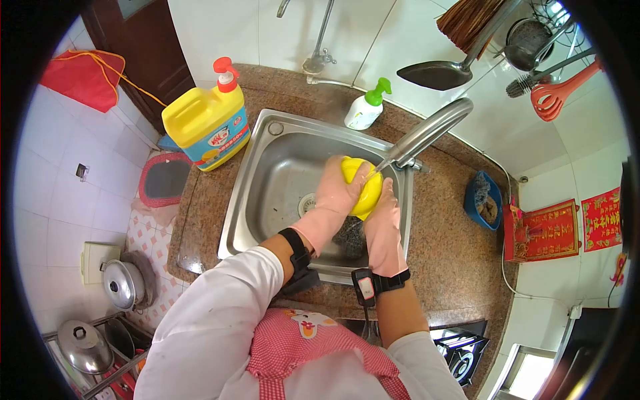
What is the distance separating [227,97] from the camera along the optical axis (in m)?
0.272

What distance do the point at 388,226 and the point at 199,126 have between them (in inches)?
14.48

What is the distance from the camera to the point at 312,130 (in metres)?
0.503

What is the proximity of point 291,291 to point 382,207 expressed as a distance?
22.2 centimetres

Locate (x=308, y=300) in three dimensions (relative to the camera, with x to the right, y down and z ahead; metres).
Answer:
(-0.037, 0.205, 0.424)

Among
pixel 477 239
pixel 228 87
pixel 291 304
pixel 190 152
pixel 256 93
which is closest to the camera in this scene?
pixel 228 87

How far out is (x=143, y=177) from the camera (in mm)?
1043

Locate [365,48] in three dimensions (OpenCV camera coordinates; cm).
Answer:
(8.5, -34.1, 32.9)

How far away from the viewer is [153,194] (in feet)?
3.454

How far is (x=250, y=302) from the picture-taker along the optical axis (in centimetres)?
21.2

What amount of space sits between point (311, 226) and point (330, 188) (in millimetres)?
88

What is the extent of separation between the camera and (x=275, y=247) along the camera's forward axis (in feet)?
0.961

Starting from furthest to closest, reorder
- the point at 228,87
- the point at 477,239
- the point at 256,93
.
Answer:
the point at 477,239, the point at 256,93, the point at 228,87

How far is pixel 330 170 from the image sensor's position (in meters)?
0.393

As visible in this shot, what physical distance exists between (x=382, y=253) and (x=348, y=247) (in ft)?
0.873

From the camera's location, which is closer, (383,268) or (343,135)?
(383,268)

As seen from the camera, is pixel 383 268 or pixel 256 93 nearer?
pixel 383 268

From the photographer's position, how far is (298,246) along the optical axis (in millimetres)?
309

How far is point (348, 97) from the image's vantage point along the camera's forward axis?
0.481m

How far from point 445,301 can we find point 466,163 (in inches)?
19.02

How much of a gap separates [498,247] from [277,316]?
83.6cm

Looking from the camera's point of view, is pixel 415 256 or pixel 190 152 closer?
pixel 190 152

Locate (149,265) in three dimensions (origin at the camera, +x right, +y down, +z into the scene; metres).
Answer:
(-1.197, 0.389, 0.957)
